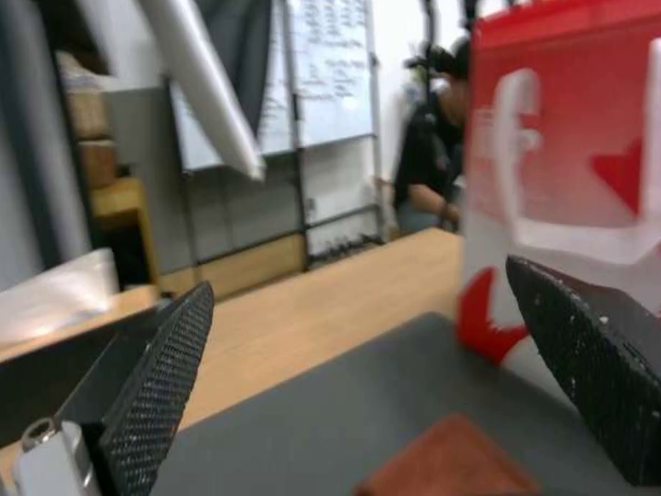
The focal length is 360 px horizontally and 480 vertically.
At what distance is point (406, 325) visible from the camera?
1.579ft

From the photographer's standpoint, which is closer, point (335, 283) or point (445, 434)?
point (445, 434)

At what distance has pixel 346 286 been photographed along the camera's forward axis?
60.0cm

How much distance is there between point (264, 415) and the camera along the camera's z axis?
37.0cm

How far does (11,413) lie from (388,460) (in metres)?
0.433

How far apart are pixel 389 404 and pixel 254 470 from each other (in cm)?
14.4

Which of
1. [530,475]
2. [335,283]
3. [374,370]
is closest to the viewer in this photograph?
[530,475]

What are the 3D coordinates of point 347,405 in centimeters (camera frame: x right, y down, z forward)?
(1.8, 12.5, 37.4)

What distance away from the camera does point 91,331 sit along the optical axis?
1.432 ft

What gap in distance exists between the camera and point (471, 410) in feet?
1.162

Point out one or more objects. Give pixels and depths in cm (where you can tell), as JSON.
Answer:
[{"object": "bag", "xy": [575, 131]}, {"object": "towel", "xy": [451, 470], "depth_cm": 29.1}]

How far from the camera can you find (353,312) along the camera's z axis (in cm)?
53.0

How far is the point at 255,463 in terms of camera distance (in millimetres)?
324

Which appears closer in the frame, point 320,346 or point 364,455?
point 364,455

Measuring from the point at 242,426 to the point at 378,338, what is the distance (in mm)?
192

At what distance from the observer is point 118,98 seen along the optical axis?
197.3 centimetres

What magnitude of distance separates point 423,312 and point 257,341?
9.38 inches

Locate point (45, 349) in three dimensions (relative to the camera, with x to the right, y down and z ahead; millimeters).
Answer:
(-342, 92, 416)
